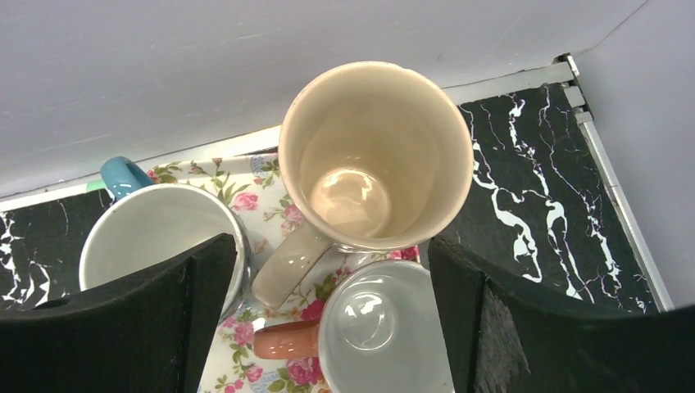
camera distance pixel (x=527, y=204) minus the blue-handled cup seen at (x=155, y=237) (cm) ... 10.7
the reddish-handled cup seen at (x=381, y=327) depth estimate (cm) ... 25.2
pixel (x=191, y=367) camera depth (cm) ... 10.8
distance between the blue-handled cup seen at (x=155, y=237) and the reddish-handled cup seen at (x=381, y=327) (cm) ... 16.0
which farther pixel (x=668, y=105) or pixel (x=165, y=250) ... pixel (x=668, y=105)
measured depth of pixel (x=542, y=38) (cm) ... 31.9
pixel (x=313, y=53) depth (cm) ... 24.8
